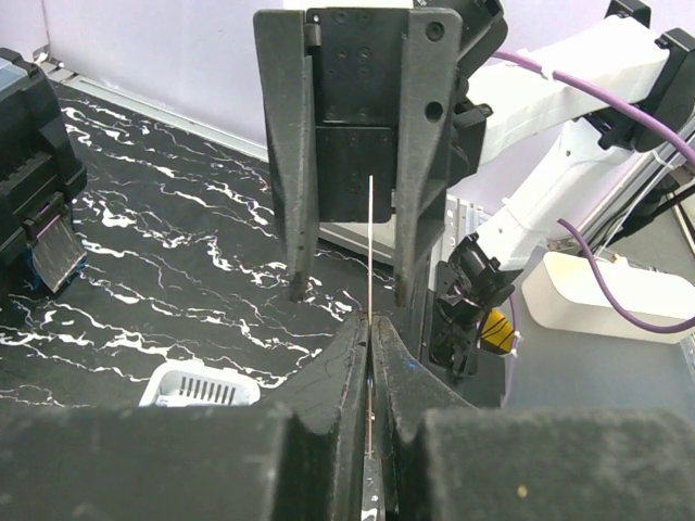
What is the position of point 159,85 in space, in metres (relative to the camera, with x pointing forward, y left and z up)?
(0.859, 0.336, 0.314)

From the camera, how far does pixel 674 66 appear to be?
38.1 cm

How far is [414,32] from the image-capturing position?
18.5 centimetres

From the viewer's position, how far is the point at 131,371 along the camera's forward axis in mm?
509

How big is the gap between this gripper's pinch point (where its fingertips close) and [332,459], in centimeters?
10.2

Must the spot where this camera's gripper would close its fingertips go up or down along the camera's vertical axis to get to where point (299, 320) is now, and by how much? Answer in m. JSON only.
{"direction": "down", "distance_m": 0.060}

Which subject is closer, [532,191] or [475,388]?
[532,191]

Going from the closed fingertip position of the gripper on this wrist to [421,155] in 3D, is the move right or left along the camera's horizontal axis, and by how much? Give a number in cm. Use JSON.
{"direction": "right", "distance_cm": 2.3}

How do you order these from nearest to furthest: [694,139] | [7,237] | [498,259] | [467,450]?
[467,450] → [7,237] → [498,259] → [694,139]

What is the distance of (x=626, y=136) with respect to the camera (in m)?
0.434

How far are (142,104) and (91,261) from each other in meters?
0.357

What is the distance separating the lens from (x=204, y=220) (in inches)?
27.02

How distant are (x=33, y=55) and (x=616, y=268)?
1.063m

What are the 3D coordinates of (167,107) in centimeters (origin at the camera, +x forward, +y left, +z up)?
(83.7, 31.2, 26.6)

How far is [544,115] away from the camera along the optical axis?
379mm

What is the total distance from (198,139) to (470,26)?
0.628m

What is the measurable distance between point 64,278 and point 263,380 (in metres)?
0.253

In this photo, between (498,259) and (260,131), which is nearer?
(498,259)

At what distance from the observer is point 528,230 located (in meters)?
0.540

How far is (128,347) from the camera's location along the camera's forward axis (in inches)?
20.70

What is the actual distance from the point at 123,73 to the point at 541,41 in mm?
711

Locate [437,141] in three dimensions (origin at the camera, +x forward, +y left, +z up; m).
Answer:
(0.192, -0.037, 0.049)

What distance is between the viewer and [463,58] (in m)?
0.288

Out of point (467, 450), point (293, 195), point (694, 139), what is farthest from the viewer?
point (694, 139)

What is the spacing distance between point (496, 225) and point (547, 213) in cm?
6.6

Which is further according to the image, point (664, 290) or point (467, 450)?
point (664, 290)

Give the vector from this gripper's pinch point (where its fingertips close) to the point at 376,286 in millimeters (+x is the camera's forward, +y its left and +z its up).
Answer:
(551, -37, -19)
